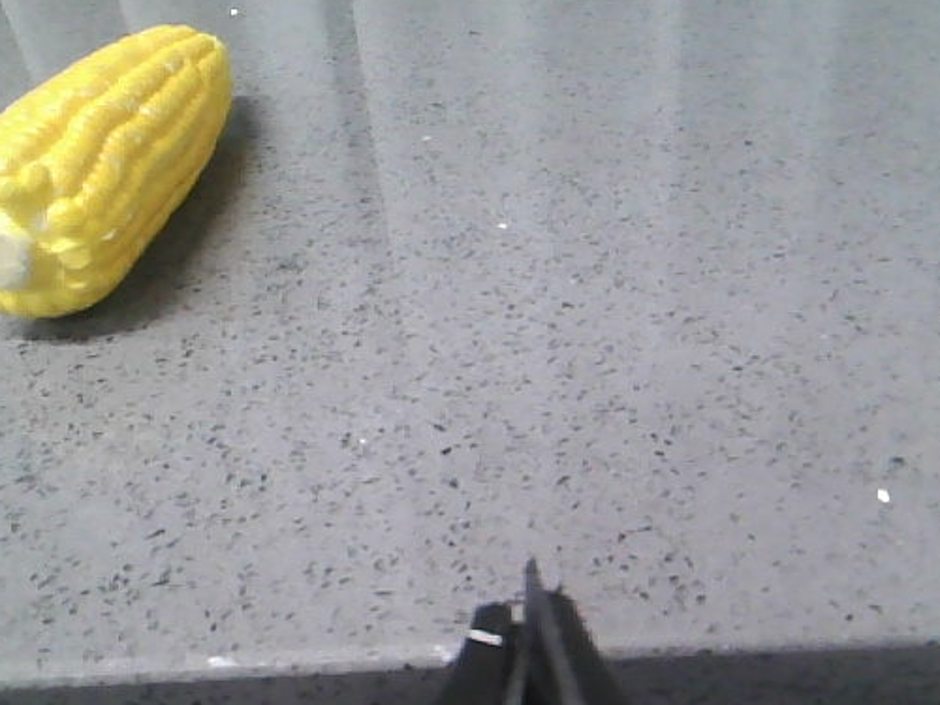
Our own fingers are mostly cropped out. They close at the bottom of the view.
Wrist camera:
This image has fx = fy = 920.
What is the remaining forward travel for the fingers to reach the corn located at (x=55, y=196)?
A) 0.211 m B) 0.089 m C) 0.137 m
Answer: C
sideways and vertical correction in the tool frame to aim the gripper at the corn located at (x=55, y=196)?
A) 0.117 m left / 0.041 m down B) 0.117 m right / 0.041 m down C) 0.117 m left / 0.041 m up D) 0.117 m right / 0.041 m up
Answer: C
